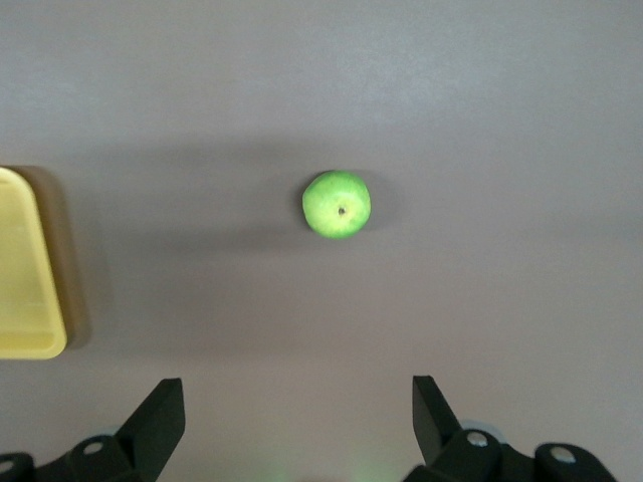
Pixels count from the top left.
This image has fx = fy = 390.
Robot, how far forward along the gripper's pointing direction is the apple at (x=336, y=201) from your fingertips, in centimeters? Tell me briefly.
Approx. 26.8 cm.
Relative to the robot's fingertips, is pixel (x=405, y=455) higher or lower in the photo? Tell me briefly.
In the photo, pixel (x=405, y=455) appears lower than the robot's fingertips.
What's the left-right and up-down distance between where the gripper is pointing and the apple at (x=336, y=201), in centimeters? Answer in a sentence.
Move the gripper 2.6 cm to the right and 7.4 cm up.
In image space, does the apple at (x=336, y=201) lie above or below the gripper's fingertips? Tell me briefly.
In the camera image, the apple at (x=336, y=201) is above the gripper's fingertips.
